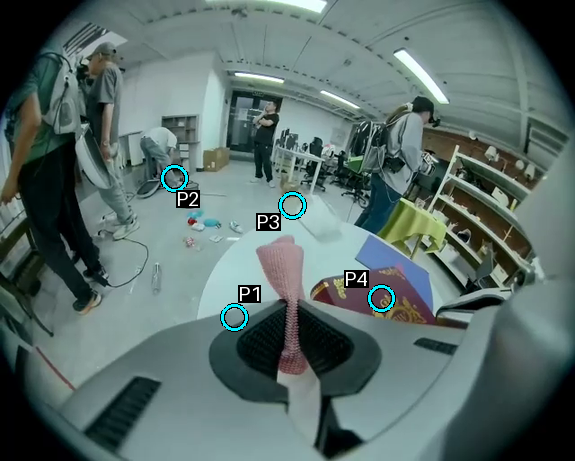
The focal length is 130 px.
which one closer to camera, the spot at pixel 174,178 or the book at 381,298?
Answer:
the book at 381,298
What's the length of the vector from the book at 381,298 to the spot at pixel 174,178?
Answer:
roughly 277.1 centimetres
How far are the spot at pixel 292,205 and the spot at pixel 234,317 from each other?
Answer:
roughly 208.9 centimetres
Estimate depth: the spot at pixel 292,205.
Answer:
roughly 210.2 centimetres
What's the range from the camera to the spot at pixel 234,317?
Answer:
roughly 6.9 centimetres
